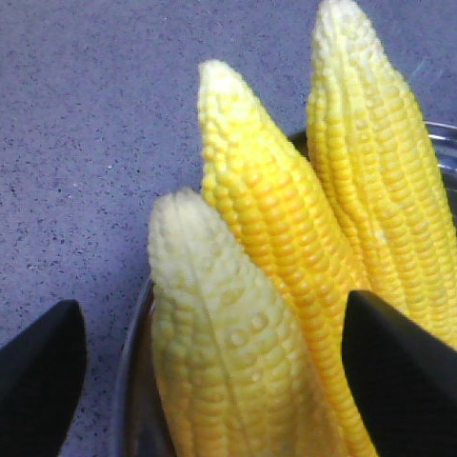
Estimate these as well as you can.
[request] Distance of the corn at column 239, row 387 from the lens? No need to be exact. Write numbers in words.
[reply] five inches
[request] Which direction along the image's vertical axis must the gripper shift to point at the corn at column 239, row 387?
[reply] down
